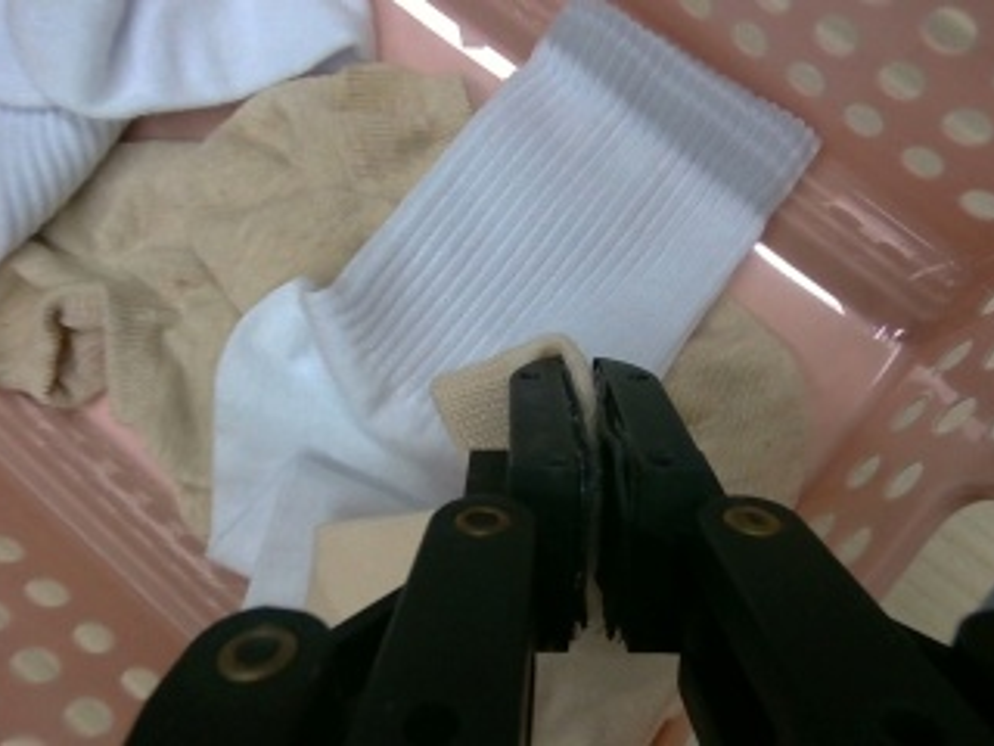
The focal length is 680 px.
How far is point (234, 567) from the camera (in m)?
0.150
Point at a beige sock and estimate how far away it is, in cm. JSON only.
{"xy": [197, 225], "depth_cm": 15.9}
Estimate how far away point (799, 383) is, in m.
0.151
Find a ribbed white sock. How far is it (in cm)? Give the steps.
Location: (576, 228)
Edges: (229, 561), (728, 81)
Size in the image = √((728 − 229)² + (561 − 81)²) = 692 px
Real size ≈ 15.7 cm
Depth = focal length × real size ÷ size in the image = 680 × 15.7 ÷ 692 = 15.4 cm
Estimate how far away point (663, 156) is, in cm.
15.7
